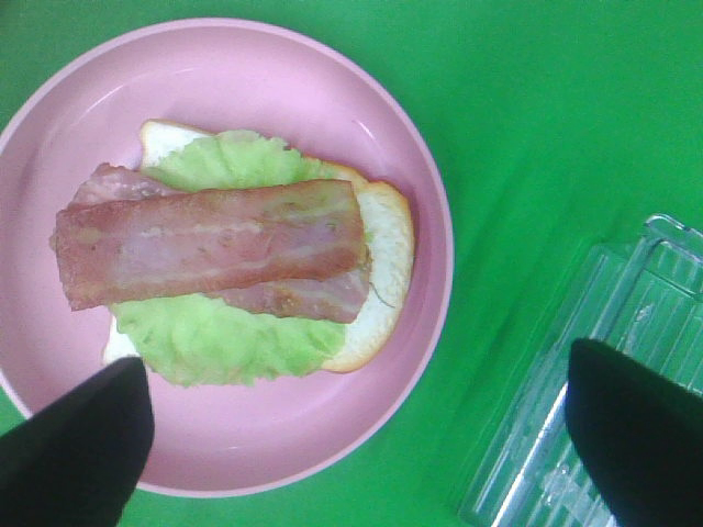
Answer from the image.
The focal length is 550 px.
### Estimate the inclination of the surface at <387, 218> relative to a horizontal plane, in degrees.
3

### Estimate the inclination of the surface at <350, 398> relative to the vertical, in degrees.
38

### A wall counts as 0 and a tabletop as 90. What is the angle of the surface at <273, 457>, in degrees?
31

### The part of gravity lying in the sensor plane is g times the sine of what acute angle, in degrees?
14

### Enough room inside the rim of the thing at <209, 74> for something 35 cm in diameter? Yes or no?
no

